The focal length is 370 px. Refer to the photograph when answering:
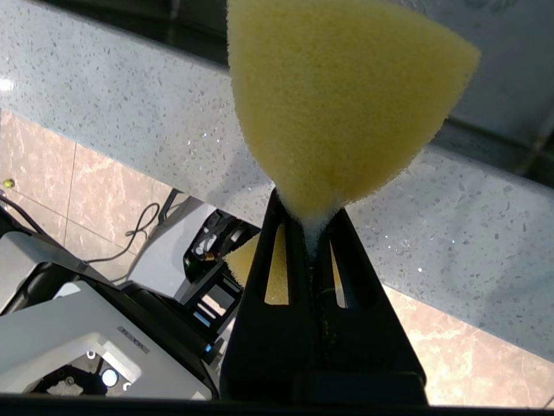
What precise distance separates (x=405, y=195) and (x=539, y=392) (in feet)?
3.902

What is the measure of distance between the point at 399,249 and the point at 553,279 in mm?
92

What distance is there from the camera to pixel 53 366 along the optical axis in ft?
0.976

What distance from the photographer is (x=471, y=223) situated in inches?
9.35

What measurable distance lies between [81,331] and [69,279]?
0.091m

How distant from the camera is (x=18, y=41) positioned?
0.302m

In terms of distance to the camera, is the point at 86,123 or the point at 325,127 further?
the point at 86,123

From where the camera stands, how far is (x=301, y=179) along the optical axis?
101 millimetres

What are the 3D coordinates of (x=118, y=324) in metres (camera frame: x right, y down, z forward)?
(-0.160, 0.116, 0.368)

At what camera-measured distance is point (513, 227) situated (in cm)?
23.1

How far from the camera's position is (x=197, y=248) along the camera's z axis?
3.455 feet

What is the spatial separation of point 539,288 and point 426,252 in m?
0.070

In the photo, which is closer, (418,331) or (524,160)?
(524,160)

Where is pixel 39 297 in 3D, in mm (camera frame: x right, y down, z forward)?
(-250, 94, 382)

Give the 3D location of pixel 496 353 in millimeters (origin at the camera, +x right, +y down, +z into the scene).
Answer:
(636, 423, 1090)

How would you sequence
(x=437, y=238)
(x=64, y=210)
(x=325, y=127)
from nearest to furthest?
(x=325, y=127) → (x=437, y=238) → (x=64, y=210)

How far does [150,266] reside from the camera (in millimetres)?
1097

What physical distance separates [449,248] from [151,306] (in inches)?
14.36

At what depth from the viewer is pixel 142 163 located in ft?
0.975

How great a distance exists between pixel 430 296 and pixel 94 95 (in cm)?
29.4

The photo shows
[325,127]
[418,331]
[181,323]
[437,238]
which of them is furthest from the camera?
[418,331]

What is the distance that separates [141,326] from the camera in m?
0.395

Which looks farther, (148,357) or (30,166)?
(30,166)
